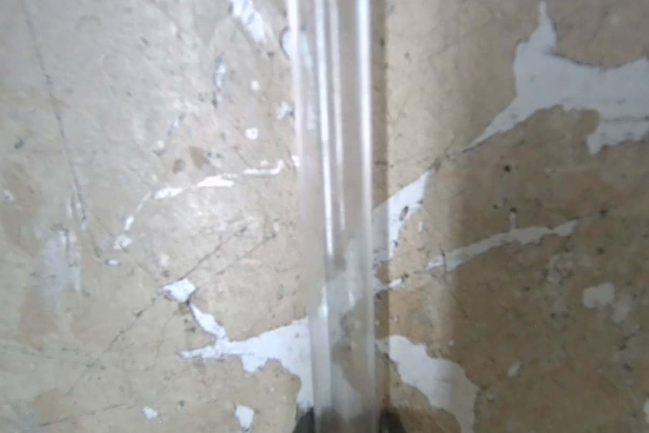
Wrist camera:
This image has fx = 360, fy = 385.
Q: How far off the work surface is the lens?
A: 78 mm
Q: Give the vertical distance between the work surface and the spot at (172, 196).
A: 0 mm
